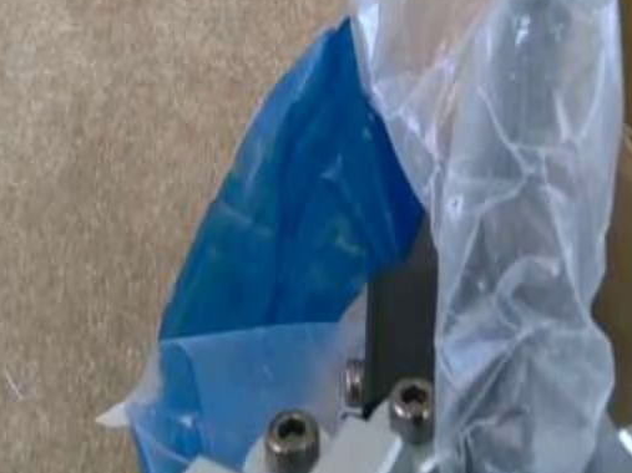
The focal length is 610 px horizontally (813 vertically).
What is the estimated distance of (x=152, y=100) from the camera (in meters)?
0.478

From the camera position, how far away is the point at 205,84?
0.486 metres

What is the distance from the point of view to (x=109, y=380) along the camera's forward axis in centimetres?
40.8

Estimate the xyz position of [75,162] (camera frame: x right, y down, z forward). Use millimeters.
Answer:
(-169, -39, 458)

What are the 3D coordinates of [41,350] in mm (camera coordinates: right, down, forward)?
(-174, 55, 413)

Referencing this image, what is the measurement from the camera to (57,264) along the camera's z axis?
17.02 inches

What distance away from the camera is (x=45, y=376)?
40.8 centimetres

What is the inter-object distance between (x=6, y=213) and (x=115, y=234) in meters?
0.073

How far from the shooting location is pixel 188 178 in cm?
45.8

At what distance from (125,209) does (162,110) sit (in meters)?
0.067

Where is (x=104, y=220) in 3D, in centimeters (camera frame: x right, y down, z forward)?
(-14.5, -0.8, 44.4)

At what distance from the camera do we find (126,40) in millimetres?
494

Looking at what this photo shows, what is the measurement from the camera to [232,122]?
47.5 cm

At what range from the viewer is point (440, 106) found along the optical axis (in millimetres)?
117

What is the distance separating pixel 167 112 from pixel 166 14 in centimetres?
7.0

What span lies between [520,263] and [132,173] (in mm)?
400
